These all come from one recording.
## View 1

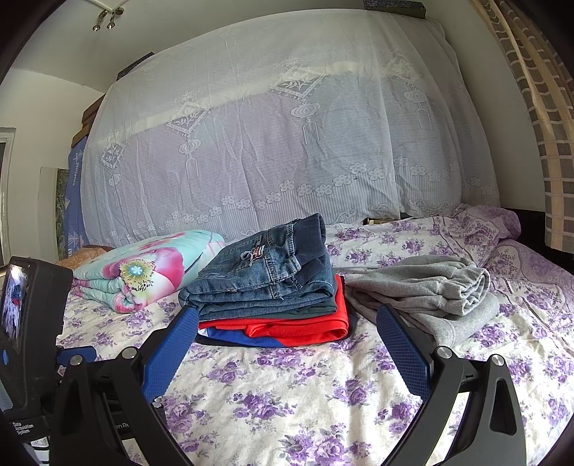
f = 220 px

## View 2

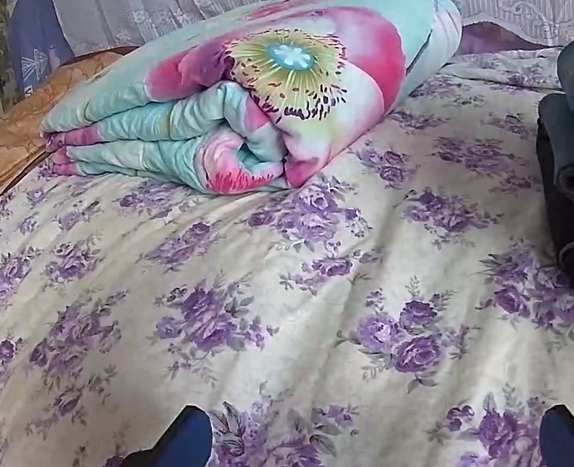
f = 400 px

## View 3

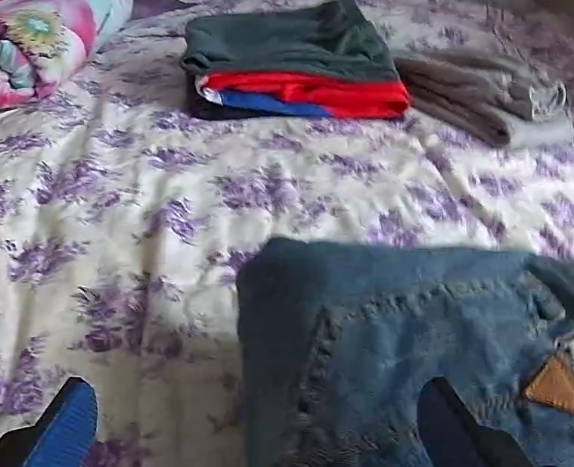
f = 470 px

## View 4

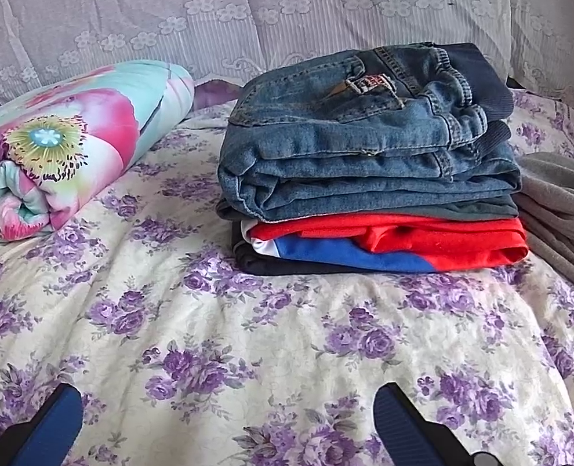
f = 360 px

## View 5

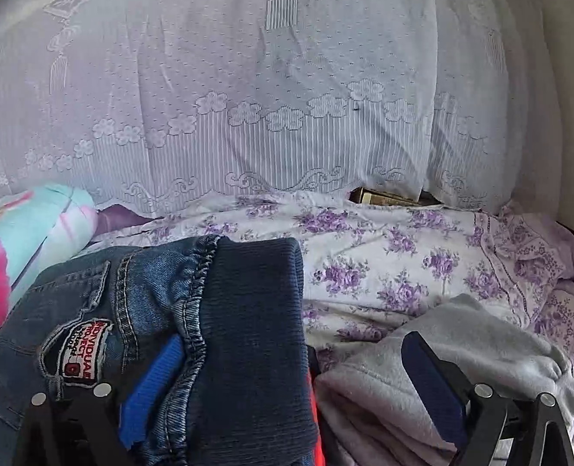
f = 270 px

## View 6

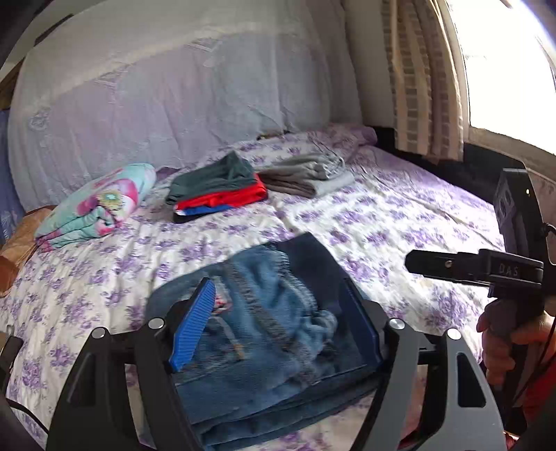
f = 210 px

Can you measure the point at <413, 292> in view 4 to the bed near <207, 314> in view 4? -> roughly 5.7 in
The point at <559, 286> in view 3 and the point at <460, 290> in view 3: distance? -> roughly 2.0 in
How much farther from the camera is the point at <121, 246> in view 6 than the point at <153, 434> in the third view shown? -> 8.2 in
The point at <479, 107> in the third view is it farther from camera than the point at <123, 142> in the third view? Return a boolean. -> true
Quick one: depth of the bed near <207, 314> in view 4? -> roughly 8.8 in
